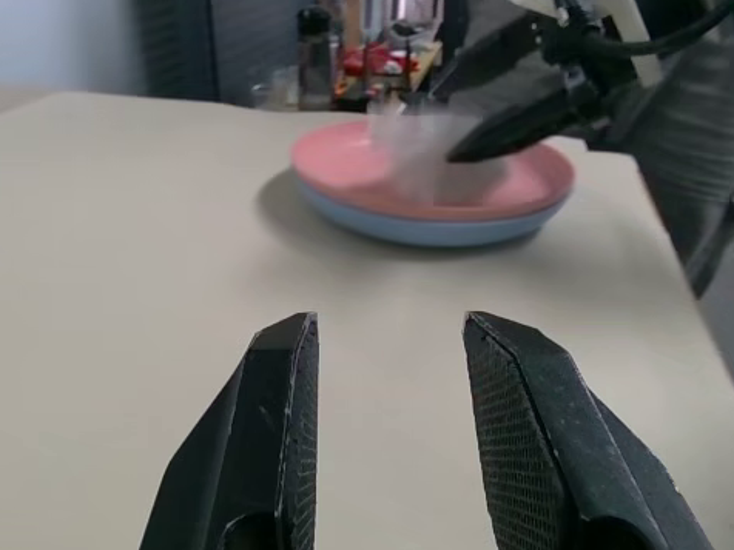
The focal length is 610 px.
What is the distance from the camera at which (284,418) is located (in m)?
0.07

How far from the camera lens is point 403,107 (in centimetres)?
37.1

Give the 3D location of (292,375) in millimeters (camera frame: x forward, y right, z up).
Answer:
(75, -9, -12)

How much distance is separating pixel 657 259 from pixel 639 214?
0.208ft

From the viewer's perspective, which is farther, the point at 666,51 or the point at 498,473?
the point at 666,51

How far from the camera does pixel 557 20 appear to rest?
0.903 feet

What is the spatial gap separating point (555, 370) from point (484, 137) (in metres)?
0.29

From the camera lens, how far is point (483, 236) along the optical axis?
0.36 metres

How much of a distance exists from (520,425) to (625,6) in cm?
26.0

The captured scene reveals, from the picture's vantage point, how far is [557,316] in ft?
1.02

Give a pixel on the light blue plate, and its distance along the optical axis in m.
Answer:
(437,228), 0.348 m

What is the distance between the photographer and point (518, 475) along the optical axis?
7.2cm

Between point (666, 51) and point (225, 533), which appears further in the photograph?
point (666, 51)

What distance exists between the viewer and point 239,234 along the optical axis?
1.198 ft

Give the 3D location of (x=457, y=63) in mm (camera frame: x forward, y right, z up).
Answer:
(364, 53, 125)

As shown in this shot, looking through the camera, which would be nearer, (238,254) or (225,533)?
(225,533)

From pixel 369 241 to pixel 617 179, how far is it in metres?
0.24

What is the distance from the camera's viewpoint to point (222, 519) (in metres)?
0.06
